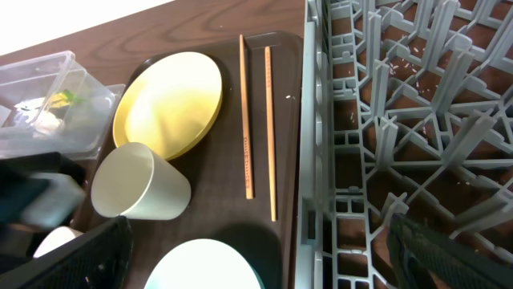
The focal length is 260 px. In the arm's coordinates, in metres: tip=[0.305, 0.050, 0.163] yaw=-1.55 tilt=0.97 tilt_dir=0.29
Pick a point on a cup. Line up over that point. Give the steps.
Cup: pixel (129, 185)
Spot straight below the gripper: (298, 255)
Offset right in the picture ≈ -0.181 m
Offset up in the picture ≈ 0.075 m
Picture right, in the arm's axes = (cos(yaw), sin(yaw)) = (cos(-1.55), sin(-1.55)) = (0.021, -1.000)
Picture up, in the arm's axes = (-sin(yaw), cos(yaw)) = (1.000, 0.021)
Move = offset right * picture right + offset up * picture up = -0.181 * (0.021, -1.000) + 0.075 * (1.000, 0.021) = (0.071, 0.183) m
New position = tip + move = (0.305, 0.050) + (0.071, 0.183) = (0.376, 0.233) m
Distance to move = sqrt(0.071^2 + 0.183^2) = 0.196 m
Lined up before moving (within 0.02 m)? 0.196 >= 0.02, so no
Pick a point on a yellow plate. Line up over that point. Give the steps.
Yellow plate: pixel (170, 104)
Spot straight below the gripper: (298, 255)
Offset right in the picture ≈ -0.200 m
Offset up in the picture ≈ 0.222 m
Picture right, in the arm's axes = (cos(yaw), sin(yaw)) = (cos(-1.55), sin(-1.55)) = (0.021, -1.000)
Picture up, in the arm's axes = (-sin(yaw), cos(yaw)) = (1.000, 0.021)
Move = offset right * picture right + offset up * picture up = -0.200 * (0.021, -1.000) + 0.222 * (1.000, 0.021) = (0.218, 0.205) m
New position = tip + move = (0.305, 0.050) + (0.218, 0.205) = (0.523, 0.255) m
Distance to move = sqrt(0.218^2 + 0.205^2) = 0.299 m
Lined up before moving (within 0.02 m)? 0.299 >= 0.02, so no
